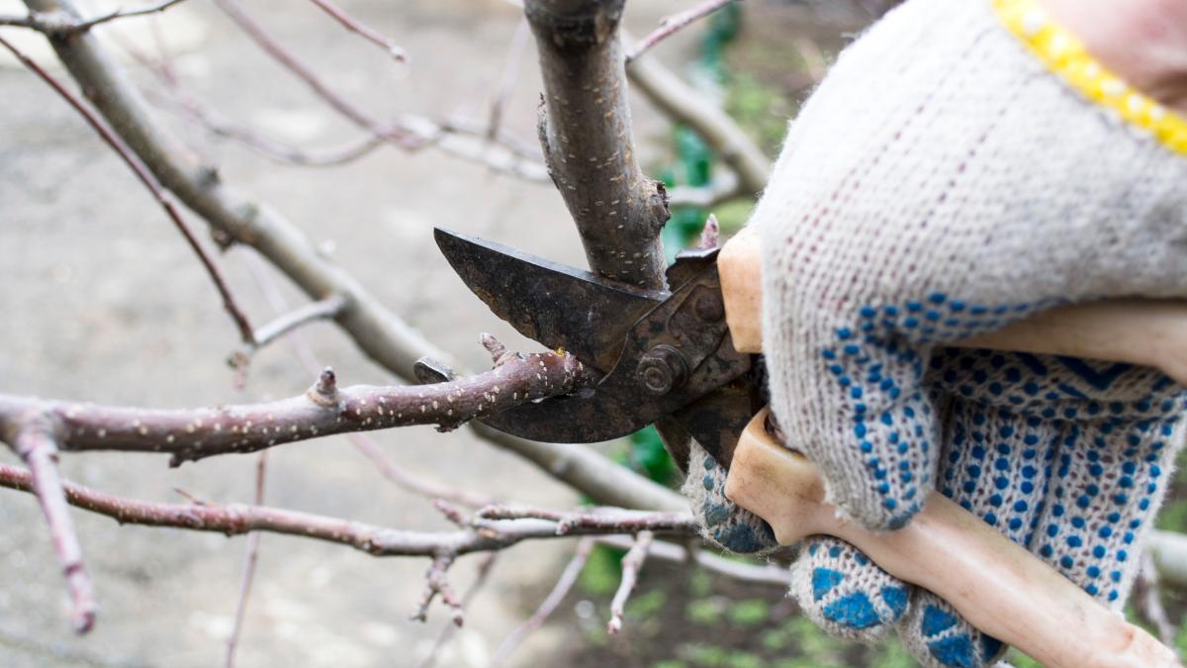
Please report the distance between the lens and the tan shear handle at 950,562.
39.5cm

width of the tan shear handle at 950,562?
1.9cm

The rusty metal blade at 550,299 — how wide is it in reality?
1.9cm

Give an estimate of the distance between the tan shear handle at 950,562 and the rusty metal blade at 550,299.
11.2cm

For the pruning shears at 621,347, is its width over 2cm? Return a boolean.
true

